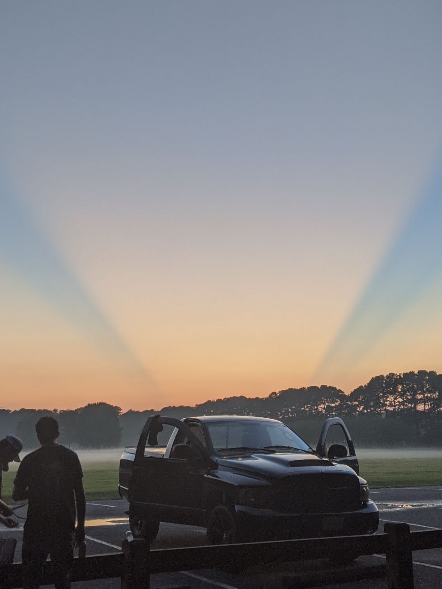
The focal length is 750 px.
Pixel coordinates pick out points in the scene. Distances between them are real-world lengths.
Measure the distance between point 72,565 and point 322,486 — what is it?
14.1 ft

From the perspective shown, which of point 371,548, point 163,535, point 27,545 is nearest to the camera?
point 27,545

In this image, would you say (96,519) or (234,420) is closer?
(234,420)

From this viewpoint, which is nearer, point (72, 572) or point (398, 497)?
point (72, 572)

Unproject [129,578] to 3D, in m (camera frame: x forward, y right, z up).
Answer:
(7.05, -0.86, -2.65)

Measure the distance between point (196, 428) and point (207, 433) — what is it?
0.60 meters

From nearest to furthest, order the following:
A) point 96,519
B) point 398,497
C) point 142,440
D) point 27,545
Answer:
point 27,545
point 142,440
point 96,519
point 398,497

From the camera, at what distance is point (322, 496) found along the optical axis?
394 inches

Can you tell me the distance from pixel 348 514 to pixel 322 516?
16.2 inches

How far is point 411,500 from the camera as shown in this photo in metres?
21.1

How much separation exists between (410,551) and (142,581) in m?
3.15

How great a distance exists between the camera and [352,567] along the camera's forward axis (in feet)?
33.1

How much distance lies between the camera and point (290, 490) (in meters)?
9.80

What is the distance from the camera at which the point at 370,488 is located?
85.6 feet

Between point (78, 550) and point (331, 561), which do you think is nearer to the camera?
point (78, 550)

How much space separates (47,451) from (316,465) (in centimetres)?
472

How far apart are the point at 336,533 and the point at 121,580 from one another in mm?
3474

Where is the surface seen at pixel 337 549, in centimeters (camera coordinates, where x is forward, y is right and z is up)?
(805, 124, -271)

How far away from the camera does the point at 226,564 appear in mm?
7502

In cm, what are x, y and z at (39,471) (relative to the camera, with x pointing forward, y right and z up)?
(669, -161, -157)

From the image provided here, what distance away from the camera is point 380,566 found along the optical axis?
389 inches

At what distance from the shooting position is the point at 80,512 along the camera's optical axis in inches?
271

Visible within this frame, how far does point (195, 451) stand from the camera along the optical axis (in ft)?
37.1
